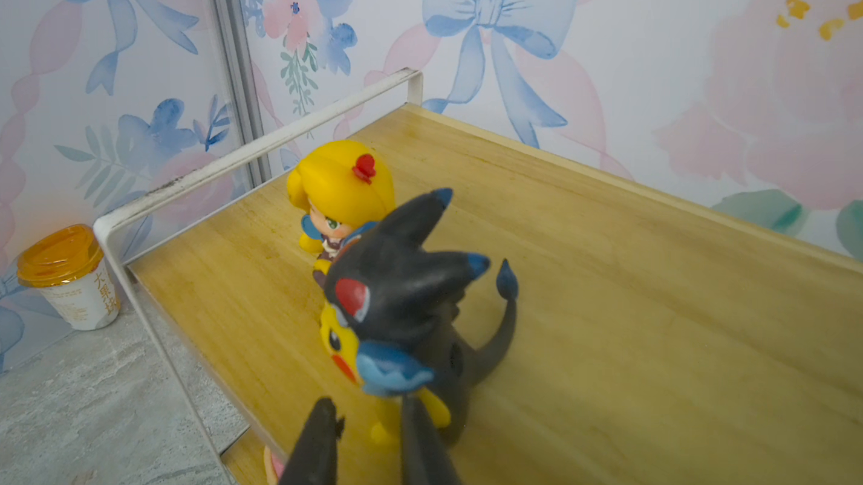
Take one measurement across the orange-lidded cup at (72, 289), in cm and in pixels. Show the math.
Real span ≈ 12.4 cm
Opposite edges: (46, 237), (92, 328)
Span in pixels = √((92 - 46)² + (328 - 237)²) = 102 px
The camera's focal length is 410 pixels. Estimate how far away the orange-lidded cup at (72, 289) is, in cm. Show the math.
Depth = focal length · real span / span in pixels = 410 · 12.4 / 102 = 49.8 cm
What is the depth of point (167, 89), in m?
0.58
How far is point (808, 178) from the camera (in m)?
0.27
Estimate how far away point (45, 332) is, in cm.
57.1
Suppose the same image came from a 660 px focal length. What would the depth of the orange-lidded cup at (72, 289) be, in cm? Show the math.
Depth = focal length · real span / span in pixels = 660 · 12.4 / 102 = 80.2 cm
